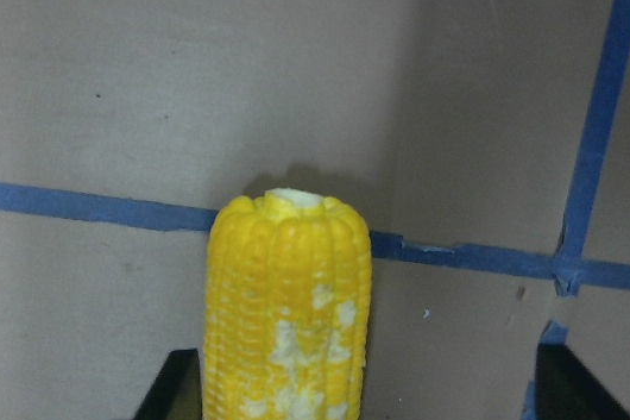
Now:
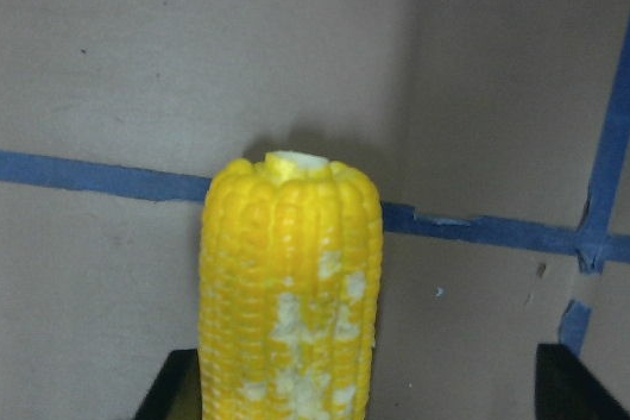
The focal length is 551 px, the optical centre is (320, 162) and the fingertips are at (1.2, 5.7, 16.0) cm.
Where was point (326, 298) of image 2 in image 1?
[320, 325]
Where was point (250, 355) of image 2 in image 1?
[251, 376]
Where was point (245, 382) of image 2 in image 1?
[246, 400]
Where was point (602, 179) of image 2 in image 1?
[575, 210]
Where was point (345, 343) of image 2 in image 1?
[337, 365]
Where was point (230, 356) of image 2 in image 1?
[232, 377]
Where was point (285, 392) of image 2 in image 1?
[283, 409]
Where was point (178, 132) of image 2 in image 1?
[185, 168]
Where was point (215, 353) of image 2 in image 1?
[219, 374]
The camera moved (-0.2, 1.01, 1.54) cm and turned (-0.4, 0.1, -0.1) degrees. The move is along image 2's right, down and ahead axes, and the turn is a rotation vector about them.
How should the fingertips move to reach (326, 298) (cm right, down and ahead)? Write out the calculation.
Same point in image 1: (320, 325)
Lens distortion: small
Without the rotation = (320, 325) rotated by (0.4, -0.1, 0.1) degrees = (319, 321)
Parallax in y = 321 - 298 = 23 px
Pixels from centre = 321 - 162 = 159 px
Depth = (focal length * move down - pixels from centre * move ahead) / parallax = (551 * 1.01 - 159 * 1.54) / 23 = (556.51 - 244.86) / 23 = 311.65 / 23 = 13.5 cm
Right of the camera = (x - centre x) * depth / focal length = (326 - 320) * 13.5 / 551 = 0.1 cm
Down from the camera = (y - centre y) * depth / focal length = (298 - 162) * 13.5 / 551 = 3.3 cm
From the fingertips = (right, down, depth) - fingertips = (0.1, 3.3, 13.5) - (1.2, 5.7, 16.0) = (-1.1, -2.4, -2.5) cm
Between the fingers? no
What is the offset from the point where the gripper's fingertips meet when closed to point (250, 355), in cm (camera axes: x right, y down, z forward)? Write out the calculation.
Same point in image 1: (251, 376)
Lens distortion: small
Without the rotation = (251, 376) rotated by (0.4, -0.1, 0.1) degrees = (250, 372)
Parallax in y = 372 - 355 = 17 px
Pixels from centre = 372 - 162 = 210 px
Depth = (focal length * move down - pixels from centre * move ahead) / parallax = (551 * 1.01 - 210 * 1.54) / 17 = (556.51 - 323.4) / 17 = 233.11 / 17 = 13.7 cm
Right of the camera = (x - centre x) * depth / focal length = (250 - 320) * 13.7 / 551 = -1.7 cm
Down from the camera = (y - centre y) * depth / focal length = (355 - 162) * 13.7 / 551 = 4.8 cm
From the fingertips = (right, down, depth) - fingertips = (-1.7, 4.8, 13.7) - (1.2, 5.7, 16.0) = (-2.9, -0.9, -2.3) cm
Between the fingers? maybe
